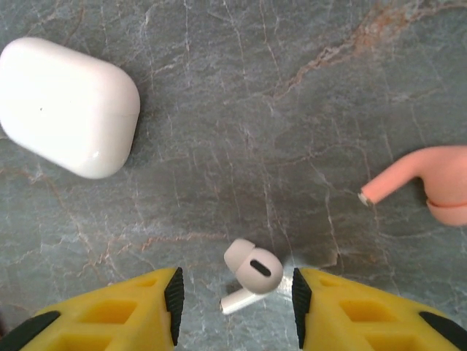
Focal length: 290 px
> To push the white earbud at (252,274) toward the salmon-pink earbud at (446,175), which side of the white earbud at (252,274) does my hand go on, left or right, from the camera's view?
left
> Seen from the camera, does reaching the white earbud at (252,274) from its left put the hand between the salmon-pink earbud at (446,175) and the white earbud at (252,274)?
no
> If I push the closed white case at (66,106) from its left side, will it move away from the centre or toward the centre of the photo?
toward the centre
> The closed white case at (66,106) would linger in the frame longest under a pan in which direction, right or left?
left
